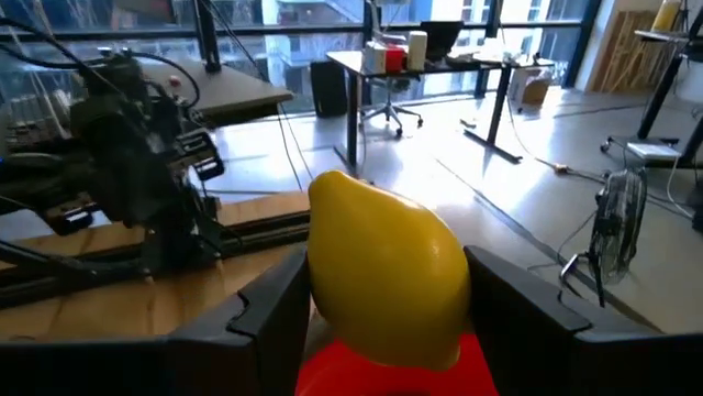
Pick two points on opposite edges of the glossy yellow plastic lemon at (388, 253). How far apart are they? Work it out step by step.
Actual size ≈ 4.5 cm
Opposite edges: (387, 364), (390, 193)
Size in pixels = √((390 - 387)² + (364 - 193)²) = 171 px
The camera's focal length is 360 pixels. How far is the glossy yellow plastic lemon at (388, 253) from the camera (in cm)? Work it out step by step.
Depth = focal length · actual size / size in pixels = 360 · 4.5 / 171 = 9.5 cm
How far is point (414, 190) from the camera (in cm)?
254.3
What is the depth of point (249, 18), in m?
3.184
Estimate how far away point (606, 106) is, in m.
4.537
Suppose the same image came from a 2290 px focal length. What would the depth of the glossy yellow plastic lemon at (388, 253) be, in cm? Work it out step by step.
Depth = focal length · actual size / size in pixels = 2290 · 4.5 / 171 = 60.3 cm
